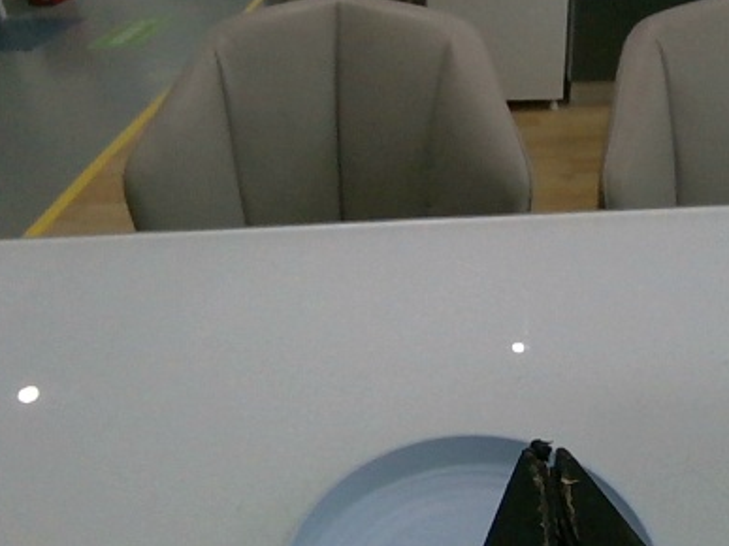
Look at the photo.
[request] Can you tell how far pixel <534, 488> is from the camera?
[a] 164 millimeters
[b] 45 millimeters
[c] 86 millimeters
[d] 312 millimeters
[reply] c
[request] Need depth of pixel <172, 181> from the camera.
[a] 436 millimeters
[b] 99 millimeters
[c] 208 millimeters
[d] 914 millimeters
[reply] d
[request] Pixel <701, 42> vs pixel <323, 415>: how much deeper into the scene is the first?
[a] 693 millimeters
[b] 343 millimeters
[c] 169 millimeters
[reply] b
